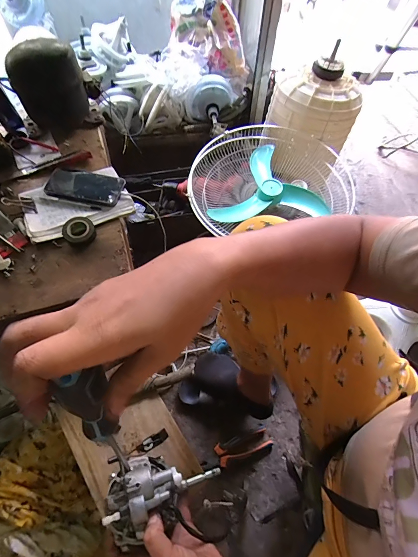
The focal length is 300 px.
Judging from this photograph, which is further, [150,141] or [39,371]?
[150,141]

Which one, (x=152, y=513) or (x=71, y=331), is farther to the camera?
(x=152, y=513)

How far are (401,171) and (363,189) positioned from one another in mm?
172

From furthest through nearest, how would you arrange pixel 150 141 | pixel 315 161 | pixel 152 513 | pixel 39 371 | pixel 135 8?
pixel 135 8 > pixel 150 141 > pixel 315 161 > pixel 152 513 > pixel 39 371

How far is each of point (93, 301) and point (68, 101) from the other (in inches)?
29.23

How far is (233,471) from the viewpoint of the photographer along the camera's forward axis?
665mm

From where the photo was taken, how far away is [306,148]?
0.920 m

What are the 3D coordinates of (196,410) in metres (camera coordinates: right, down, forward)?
(-0.030, 0.322, 0.726)

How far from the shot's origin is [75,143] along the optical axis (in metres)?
0.749

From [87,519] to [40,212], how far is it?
631mm

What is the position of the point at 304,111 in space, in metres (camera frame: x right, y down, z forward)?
(0.285, -0.497, 0.882)

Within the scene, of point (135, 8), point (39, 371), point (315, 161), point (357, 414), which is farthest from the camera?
point (135, 8)

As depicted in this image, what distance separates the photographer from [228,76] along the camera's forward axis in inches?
36.53

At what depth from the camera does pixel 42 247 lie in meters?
0.588

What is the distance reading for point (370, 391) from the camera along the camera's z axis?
401mm

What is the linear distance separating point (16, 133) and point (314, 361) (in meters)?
0.865

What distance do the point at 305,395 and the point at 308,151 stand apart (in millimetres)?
764

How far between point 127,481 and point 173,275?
0.271 m

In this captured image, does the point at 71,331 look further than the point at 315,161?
No

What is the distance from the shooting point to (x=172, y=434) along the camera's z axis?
0.575 m

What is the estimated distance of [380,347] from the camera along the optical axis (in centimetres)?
41.3

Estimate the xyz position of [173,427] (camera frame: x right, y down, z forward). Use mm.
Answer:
(-70, 292, 581)

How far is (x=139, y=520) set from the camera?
31.8cm
